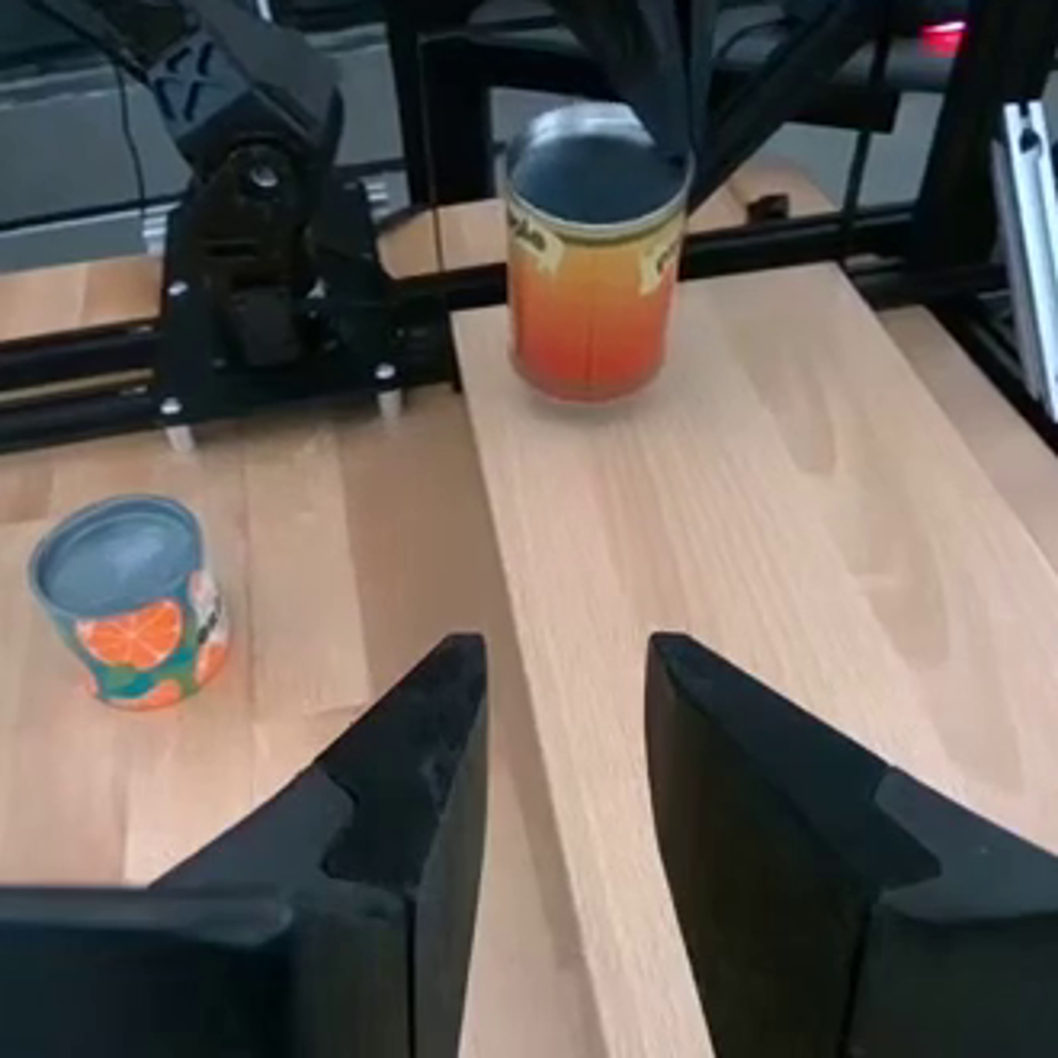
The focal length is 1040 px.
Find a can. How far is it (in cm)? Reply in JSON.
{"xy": [594, 193], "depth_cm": 36.6}
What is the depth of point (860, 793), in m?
0.070
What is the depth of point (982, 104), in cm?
49.6
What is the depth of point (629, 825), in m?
0.314
